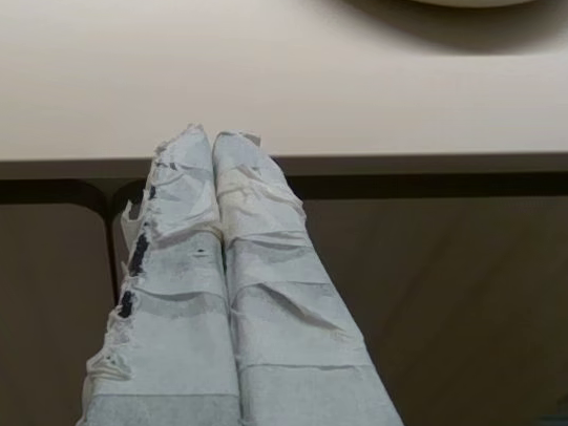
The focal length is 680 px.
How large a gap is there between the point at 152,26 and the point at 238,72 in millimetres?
57

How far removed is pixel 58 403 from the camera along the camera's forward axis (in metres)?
0.59

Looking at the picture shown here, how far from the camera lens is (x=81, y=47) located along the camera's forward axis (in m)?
0.35

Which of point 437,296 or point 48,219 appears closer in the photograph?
point 48,219

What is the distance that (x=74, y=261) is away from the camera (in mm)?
382

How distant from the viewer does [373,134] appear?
0.34 meters

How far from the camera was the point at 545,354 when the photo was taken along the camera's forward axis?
1.937 ft

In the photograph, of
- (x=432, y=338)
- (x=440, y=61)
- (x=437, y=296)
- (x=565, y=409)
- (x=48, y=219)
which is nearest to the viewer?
(x=48, y=219)

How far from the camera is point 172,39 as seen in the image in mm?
363

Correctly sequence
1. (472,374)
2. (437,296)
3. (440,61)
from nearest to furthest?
(440,61) < (437,296) < (472,374)

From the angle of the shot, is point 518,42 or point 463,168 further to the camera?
point 518,42

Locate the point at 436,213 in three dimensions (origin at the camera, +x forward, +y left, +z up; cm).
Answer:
(38.6, -7.8, 0.0)

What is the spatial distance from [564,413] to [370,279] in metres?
0.62

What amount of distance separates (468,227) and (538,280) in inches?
3.92

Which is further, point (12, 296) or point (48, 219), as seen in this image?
point (12, 296)

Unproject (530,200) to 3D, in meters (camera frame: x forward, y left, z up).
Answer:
(0.387, -0.125, 0.007)

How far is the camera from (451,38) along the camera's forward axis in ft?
1.30

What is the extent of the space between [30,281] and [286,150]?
0.18m

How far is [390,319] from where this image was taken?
1.649 ft

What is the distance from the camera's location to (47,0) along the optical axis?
367 mm

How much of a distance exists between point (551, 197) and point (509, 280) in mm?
97

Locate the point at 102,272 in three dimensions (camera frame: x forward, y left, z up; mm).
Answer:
(395, 109, -35)

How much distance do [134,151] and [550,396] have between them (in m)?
0.53
